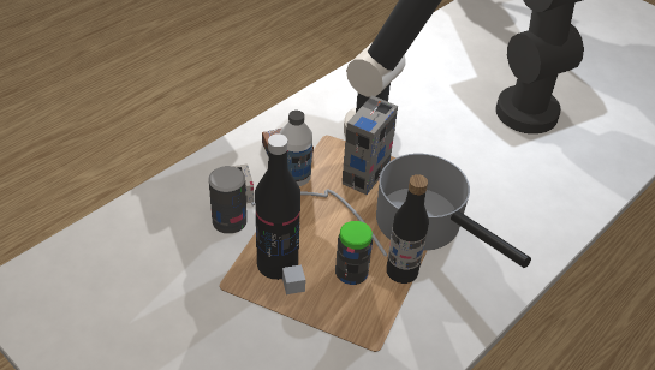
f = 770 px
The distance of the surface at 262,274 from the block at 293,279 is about 0.07 meters.
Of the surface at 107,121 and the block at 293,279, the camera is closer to the block at 293,279.
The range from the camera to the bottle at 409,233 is 1.29 meters.
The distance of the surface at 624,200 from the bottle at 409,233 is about 0.55 meters.
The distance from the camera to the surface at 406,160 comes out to 1.50 meters.
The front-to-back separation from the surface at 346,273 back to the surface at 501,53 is 0.56 meters.
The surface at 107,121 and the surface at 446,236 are 1.54 meters apart.
